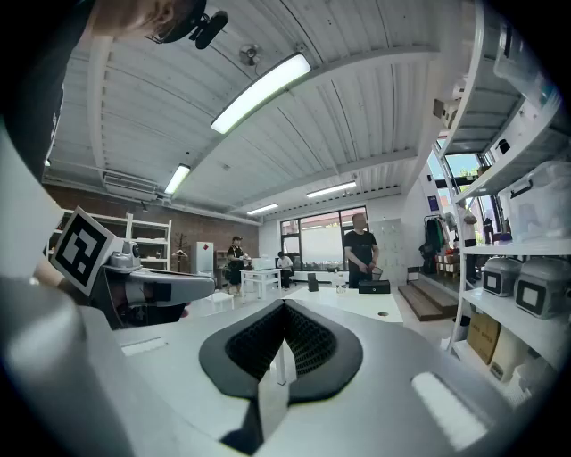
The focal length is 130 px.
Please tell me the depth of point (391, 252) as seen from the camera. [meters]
about 3.052 meters
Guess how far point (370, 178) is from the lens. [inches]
about 120.8 inches
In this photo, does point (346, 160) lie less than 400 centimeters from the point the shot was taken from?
yes
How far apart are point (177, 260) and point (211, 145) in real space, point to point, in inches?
about 129.6 inches
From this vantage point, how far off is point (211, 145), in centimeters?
about 173.8 centimeters
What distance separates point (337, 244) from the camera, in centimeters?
about 456.1 centimeters
